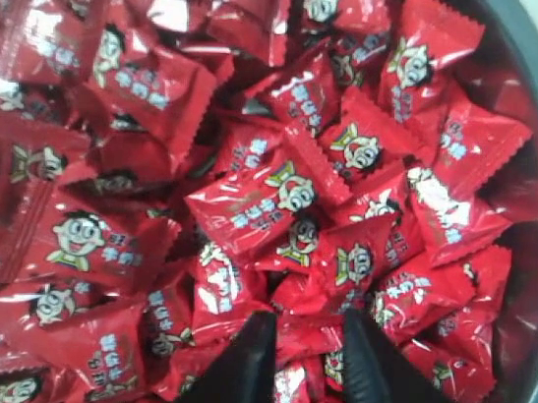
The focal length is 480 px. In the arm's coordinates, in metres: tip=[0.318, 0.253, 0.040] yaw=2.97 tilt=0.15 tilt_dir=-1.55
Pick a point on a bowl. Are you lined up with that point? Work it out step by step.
Bowl: at (516, 83)
Going straight down, the gripper lands at: (312, 300)
Gap right in the picture ~ 0.054 m
Gap up in the picture ~ 0.065 m
Picture right, in the arm's axes = (cos(yaw), sin(yaw)) = (cos(2.97), sin(2.97)) = (-0.985, 0.171)
Picture up, in the arm's axes = (-sin(yaw), cos(yaw)) = (-0.171, -0.985)
Move = gap right * picture right + gap up * picture up = 0.054 * (-0.985, 0.171) + 0.065 * (-0.171, -0.985) = (-0.064, -0.055) m
Goal = tip + move = (0.318, 0.253) + (-0.064, -0.055) = (0.254, 0.198) m
Length of the move = sqrt((-0.064)**2 + (-0.055)**2) = 0.084 m
Lined up (within 0.02 m)? 0.084 >= 0.02, so no
